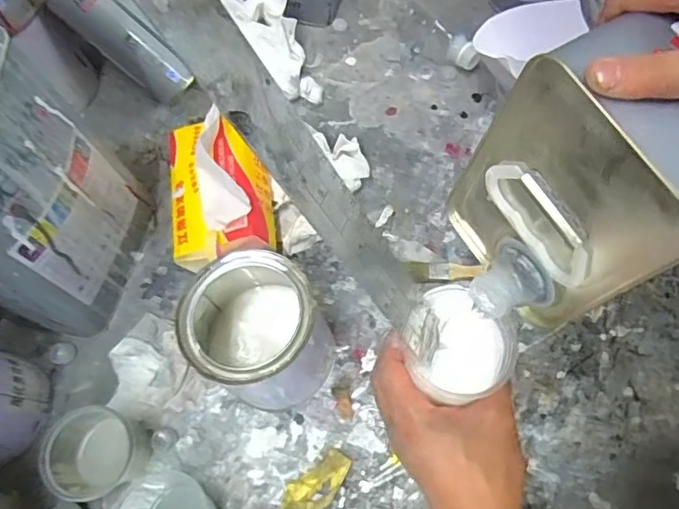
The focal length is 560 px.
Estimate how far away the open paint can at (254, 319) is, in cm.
49.3
